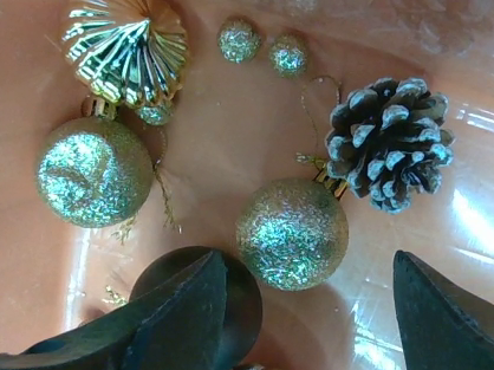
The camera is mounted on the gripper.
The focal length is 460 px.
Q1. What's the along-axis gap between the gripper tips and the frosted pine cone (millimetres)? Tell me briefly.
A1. 16 millimeters forward.

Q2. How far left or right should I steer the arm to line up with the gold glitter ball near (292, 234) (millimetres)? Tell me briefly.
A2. 4 millimeters to the left.

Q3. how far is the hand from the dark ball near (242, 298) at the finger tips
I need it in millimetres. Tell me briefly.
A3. 25 millimeters in a straight line.

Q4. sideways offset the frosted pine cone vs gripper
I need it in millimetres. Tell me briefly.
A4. 23 millimeters to the right to line up with the frosted pine cone.

